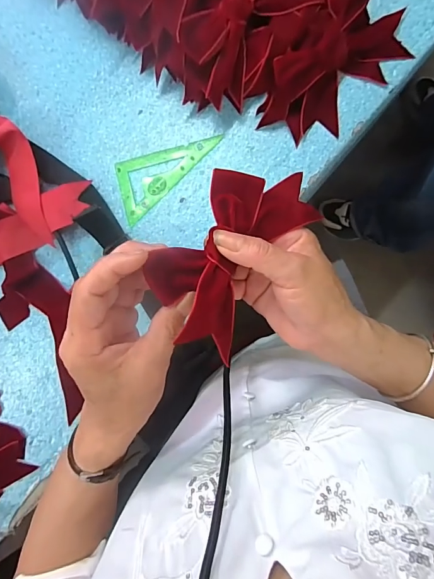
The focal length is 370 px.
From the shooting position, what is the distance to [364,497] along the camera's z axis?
208mm

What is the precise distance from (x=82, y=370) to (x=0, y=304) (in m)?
0.233

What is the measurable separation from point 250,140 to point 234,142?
0.053 ft

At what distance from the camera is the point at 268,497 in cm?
23.1

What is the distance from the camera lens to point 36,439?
1.299ft

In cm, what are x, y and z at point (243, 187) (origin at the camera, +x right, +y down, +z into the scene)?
(1.9, -7.3, 26.8)

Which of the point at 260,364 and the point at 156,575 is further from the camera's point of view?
the point at 260,364

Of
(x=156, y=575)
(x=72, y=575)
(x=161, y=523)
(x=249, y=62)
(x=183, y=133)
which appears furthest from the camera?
(x=183, y=133)

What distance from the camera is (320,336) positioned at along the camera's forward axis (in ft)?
0.860

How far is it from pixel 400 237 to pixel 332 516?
2.548 ft

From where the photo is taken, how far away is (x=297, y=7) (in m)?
0.331

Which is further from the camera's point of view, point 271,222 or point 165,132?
point 165,132

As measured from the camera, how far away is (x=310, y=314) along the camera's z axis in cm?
25.5

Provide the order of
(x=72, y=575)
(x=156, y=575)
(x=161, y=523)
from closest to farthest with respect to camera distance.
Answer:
(x=156, y=575)
(x=161, y=523)
(x=72, y=575)

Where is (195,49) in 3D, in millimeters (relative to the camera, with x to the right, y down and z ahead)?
(-18, -209, 326)

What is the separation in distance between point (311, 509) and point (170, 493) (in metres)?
0.099

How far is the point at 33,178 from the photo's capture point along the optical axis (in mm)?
364

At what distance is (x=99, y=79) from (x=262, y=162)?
18.9 cm

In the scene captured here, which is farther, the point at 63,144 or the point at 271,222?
the point at 63,144

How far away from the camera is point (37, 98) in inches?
15.37

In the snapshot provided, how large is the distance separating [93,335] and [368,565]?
0.187 meters

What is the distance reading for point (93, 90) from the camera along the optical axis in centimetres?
38.5

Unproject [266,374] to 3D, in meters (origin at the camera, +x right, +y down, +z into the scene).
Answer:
(0.049, 0.085, 0.373)
